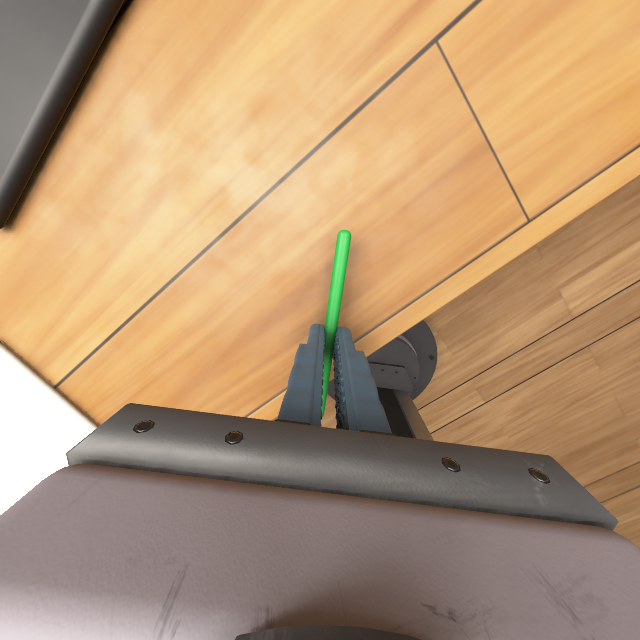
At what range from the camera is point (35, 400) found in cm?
24.7

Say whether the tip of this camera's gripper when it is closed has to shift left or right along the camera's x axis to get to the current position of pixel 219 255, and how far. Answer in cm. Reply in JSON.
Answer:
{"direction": "left", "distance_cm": 9.1}

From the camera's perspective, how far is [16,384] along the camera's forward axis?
24.2 cm

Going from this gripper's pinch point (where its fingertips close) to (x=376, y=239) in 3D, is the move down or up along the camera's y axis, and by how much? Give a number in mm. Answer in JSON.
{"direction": "up", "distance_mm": 80}

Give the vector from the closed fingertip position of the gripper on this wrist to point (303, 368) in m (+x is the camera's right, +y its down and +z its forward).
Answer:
(-0.016, 0.009, -0.078)

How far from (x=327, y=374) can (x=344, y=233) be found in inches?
4.35

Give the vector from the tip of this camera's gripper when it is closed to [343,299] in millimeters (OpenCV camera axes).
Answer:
(13, -33, 9)

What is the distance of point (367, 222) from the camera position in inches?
7.80

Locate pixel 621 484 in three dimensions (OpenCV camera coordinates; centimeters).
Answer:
(142.8, 77.9, 119.5)

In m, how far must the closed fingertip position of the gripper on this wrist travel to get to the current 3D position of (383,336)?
0.05

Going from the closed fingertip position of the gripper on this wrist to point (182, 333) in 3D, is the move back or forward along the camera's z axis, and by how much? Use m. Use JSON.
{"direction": "forward", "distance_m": 0.023}

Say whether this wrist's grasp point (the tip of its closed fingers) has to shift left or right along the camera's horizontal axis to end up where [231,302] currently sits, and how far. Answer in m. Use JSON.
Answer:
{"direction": "left", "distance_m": 0.085}

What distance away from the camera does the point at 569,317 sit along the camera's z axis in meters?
0.97

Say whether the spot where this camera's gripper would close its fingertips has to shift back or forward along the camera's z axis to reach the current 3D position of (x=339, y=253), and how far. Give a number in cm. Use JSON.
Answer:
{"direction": "back", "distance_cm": 2.9}

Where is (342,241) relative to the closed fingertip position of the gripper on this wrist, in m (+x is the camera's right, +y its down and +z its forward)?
(0.008, -0.070, -0.031)

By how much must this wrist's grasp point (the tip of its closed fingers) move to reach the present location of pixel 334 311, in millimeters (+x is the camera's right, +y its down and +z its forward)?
(4, -22, -16)

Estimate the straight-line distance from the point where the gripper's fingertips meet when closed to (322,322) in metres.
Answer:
0.02

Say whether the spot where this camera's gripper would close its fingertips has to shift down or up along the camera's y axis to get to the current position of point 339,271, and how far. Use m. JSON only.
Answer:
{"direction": "up", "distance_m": 0.051}
